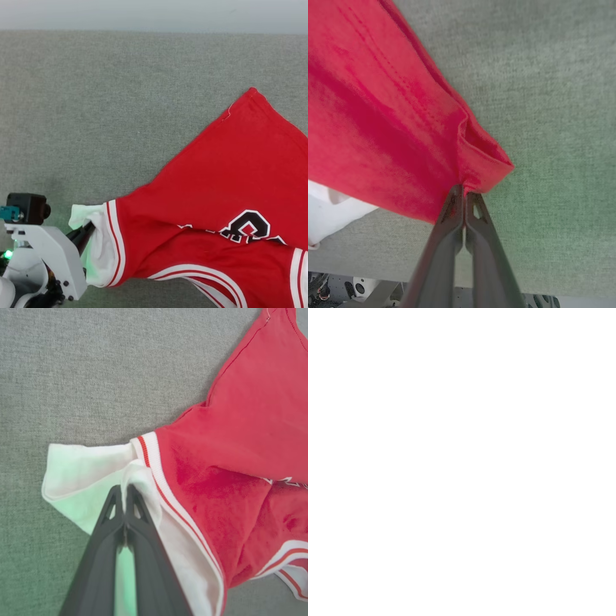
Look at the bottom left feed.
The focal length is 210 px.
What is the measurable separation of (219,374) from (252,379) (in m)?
0.039

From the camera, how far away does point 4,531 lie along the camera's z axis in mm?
99

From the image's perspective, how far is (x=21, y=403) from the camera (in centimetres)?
10.9

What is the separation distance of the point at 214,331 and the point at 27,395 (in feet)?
0.543

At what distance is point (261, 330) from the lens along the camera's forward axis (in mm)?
219

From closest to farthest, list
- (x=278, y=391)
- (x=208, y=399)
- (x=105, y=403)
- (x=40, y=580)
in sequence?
(x=40, y=580)
(x=105, y=403)
(x=208, y=399)
(x=278, y=391)

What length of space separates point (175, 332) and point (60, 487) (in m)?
0.148

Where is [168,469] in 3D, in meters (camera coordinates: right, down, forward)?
(0.009, 0.004, 0.130)

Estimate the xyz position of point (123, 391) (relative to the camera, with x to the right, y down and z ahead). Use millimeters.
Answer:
(-20, -47, 137)

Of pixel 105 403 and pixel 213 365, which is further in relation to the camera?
pixel 213 365

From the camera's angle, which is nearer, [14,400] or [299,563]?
[14,400]

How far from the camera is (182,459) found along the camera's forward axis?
13.9 centimetres

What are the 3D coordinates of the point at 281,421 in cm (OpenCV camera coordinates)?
(11.5, -3.7, 20.0)

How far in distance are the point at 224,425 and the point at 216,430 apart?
1.1 cm

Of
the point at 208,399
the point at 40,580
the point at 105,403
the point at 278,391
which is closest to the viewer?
the point at 40,580

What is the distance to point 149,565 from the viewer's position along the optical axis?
6.2 cm

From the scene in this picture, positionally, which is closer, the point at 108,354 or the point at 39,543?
the point at 39,543

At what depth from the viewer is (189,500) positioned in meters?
0.136

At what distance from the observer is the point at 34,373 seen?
4.49 inches

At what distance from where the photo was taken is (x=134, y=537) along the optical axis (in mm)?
71

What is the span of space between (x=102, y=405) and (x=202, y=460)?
2.88 inches

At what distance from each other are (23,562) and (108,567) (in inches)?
2.83

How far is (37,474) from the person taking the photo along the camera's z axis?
108mm
